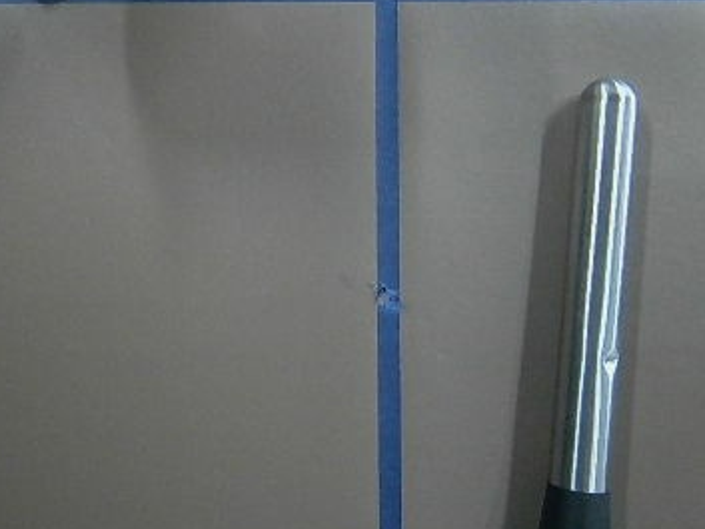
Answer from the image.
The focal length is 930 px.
How far does the point at (x=578, y=502) sit from the steel muddler near (x=590, y=320)? No need to be exact. Tell me briefly.
About 0.08 metres apart.

Where along the depth axis is the steel muddler near (x=590, y=320), counting from the camera? No need to be exact. Tell me briefly.
I'd estimate 0.40 metres.

distance from camera to the point at (x=444, y=306)? No need to be exact. Tell me briefly.
I'd estimate 0.41 metres.

How far off is the point at (x=300, y=70) from whoever took this picture? No need to be exact. Tell me briefly.
That's 0.40 metres.

If I'm looking through this camera, how far away is the point at (x=312, y=248)? No need to be exact. Tell me briefly.
It's about 0.40 metres away.

